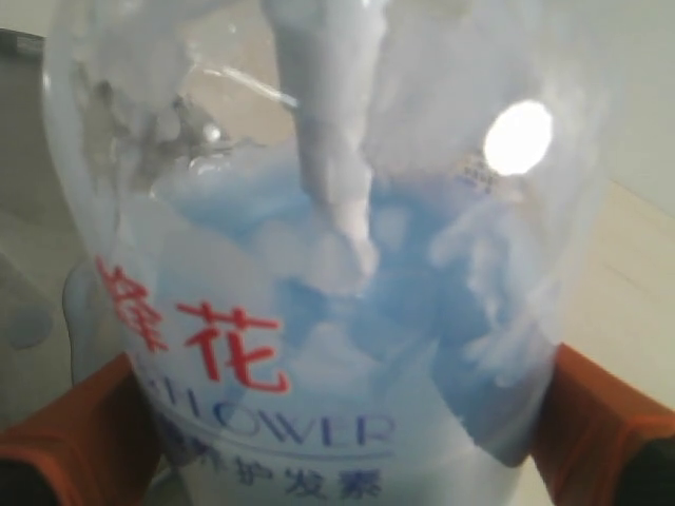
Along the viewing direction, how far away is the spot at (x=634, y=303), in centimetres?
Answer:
38.1 centimetres
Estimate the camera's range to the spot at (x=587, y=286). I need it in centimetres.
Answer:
37.4 centimetres
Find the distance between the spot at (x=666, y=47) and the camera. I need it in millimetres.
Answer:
412 millimetres
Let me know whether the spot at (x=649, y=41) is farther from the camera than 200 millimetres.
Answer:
Yes
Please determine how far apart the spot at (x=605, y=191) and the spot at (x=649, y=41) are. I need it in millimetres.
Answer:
126 millimetres
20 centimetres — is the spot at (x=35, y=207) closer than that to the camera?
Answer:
No
